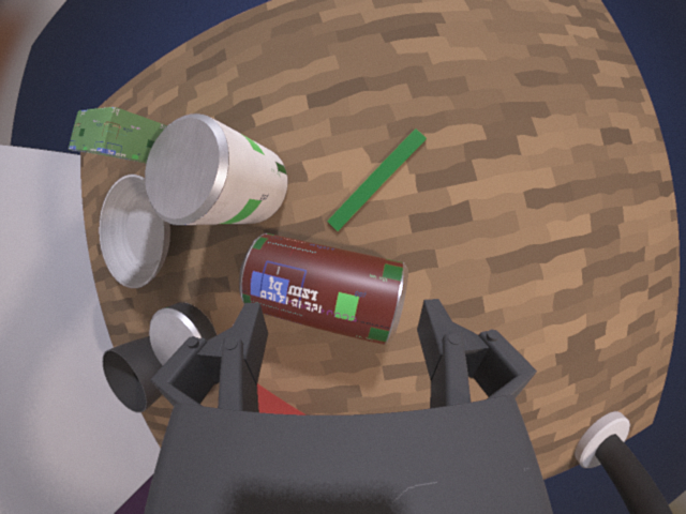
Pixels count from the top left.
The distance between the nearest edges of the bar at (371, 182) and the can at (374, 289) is 0.020 meters.
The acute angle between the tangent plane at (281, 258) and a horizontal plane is 39°.
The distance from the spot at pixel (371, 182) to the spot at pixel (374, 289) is 0.099 meters.
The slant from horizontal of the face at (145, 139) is 90°.
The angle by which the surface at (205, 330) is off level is 90°.
